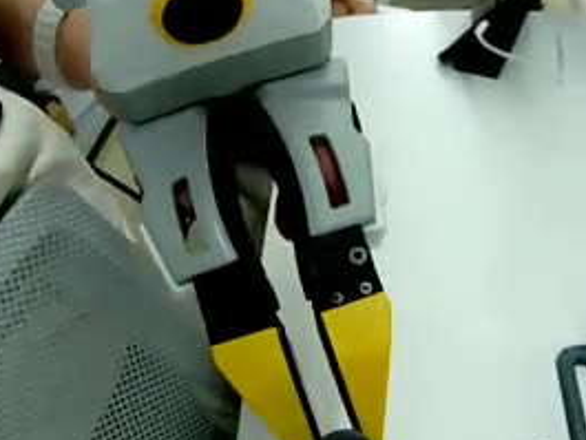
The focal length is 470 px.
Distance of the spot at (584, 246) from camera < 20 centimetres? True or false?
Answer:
false
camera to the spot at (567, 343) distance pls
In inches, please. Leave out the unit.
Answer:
9.3
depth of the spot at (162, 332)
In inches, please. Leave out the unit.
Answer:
10.2
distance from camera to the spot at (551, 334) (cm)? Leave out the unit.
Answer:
24.3
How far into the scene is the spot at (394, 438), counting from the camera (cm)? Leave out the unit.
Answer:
22.4
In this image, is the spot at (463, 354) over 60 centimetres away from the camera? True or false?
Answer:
false
